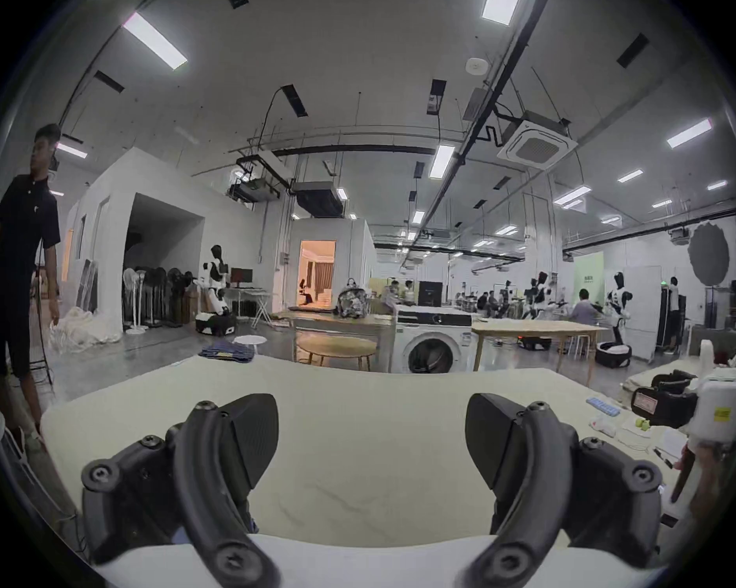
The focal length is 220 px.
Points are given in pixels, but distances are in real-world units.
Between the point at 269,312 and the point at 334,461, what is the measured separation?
241.73 inches

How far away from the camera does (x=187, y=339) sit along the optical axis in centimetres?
279.3

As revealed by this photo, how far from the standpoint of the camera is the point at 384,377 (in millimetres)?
1065

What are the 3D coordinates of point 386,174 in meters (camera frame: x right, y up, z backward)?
(0.692, 4.421, -7.494)

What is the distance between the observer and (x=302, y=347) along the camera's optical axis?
1.910m

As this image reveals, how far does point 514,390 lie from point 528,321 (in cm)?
169.8

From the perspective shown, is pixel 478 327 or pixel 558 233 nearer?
pixel 478 327

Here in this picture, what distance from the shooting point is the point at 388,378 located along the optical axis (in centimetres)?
104.5

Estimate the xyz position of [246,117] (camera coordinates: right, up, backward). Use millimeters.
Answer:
(-3274, 4747, -4166)

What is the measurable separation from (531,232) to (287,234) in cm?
772.4

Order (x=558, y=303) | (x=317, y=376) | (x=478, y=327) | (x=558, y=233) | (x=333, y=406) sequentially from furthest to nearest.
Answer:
(x=558, y=233)
(x=558, y=303)
(x=478, y=327)
(x=317, y=376)
(x=333, y=406)

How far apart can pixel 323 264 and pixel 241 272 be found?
2.665 m

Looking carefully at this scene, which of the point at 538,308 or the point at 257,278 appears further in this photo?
the point at 257,278

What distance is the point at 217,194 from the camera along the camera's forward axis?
14.044 feet

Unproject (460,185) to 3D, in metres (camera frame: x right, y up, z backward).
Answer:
(3.595, 4.225, -7.565)

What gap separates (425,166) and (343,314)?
687.5cm

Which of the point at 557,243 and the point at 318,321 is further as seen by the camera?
the point at 557,243

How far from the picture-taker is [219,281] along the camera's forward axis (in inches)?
134.07

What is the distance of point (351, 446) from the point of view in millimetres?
509

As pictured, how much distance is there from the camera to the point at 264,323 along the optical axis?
497.9cm

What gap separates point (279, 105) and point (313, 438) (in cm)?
646.9

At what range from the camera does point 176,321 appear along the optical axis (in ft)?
11.485

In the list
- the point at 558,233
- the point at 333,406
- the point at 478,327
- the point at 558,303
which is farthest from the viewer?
the point at 558,233
